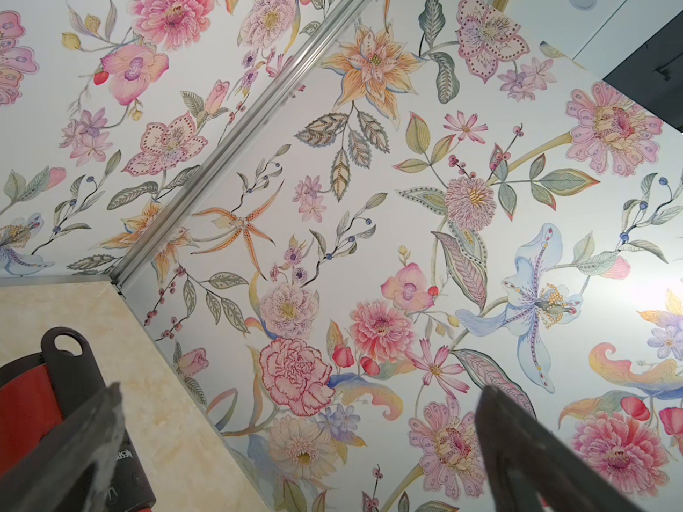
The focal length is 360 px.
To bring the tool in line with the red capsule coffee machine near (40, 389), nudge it left.
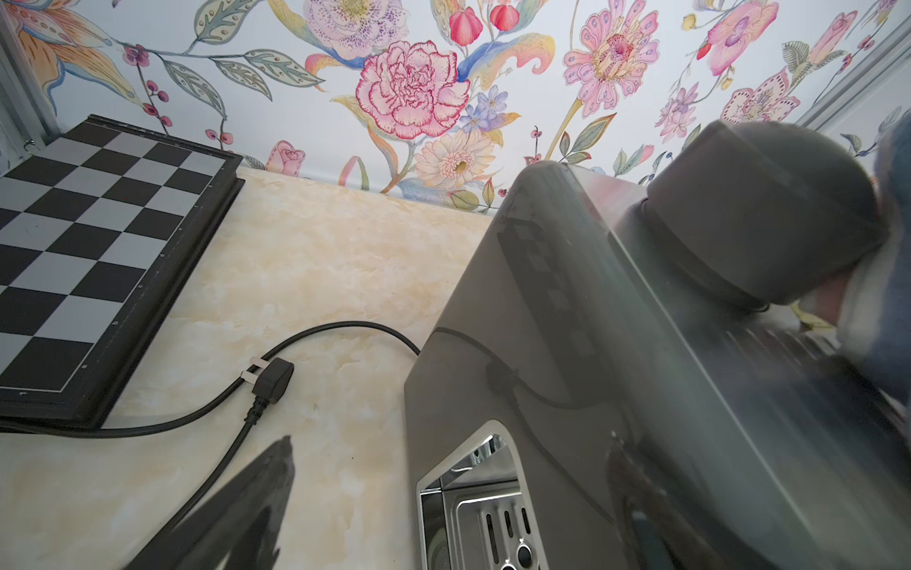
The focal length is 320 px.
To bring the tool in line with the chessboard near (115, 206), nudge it left.
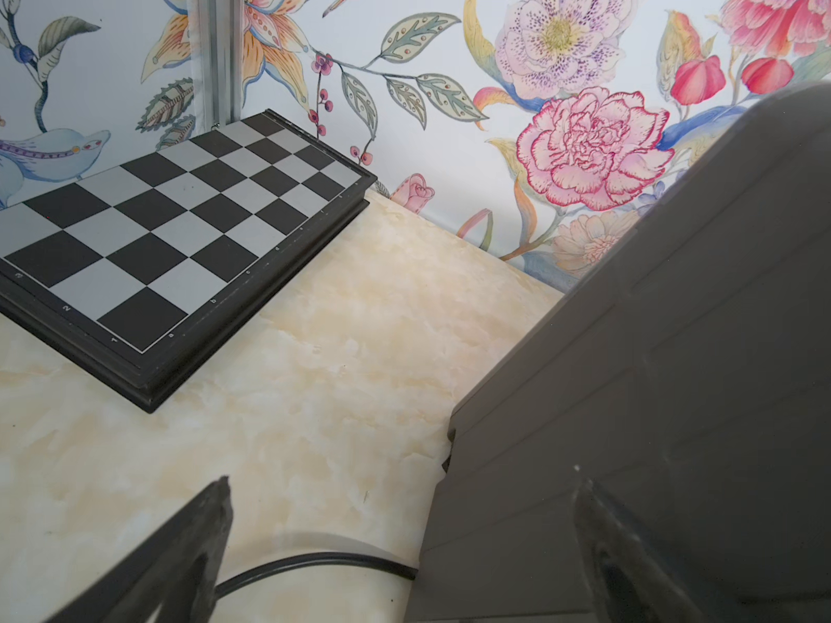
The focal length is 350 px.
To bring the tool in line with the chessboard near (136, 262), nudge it left.
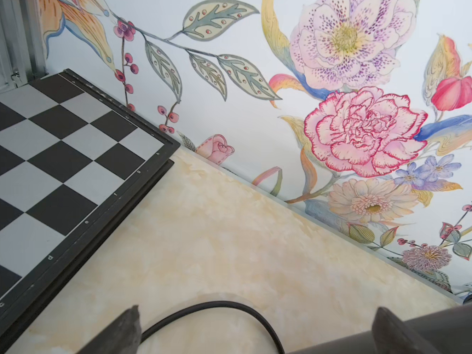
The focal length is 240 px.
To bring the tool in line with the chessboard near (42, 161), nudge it left.
